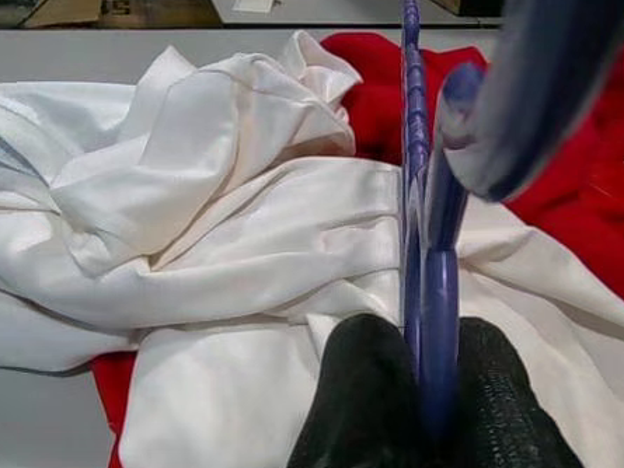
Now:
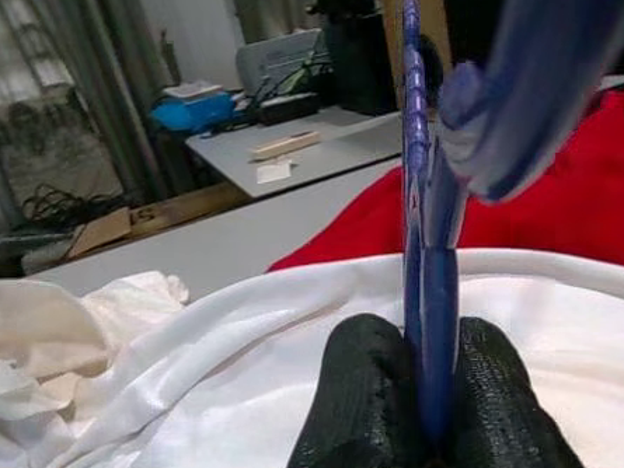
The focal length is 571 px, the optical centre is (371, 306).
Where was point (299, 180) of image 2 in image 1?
[279, 19]
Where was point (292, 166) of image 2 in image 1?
[275, 2]
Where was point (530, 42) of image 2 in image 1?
on the gripper
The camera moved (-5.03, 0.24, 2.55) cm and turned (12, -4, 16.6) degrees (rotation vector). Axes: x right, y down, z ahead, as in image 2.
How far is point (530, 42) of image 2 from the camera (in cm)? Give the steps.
Same point in image 1: it moves with the camera, so can't triangulate
Estimated depth: about 4.8 cm
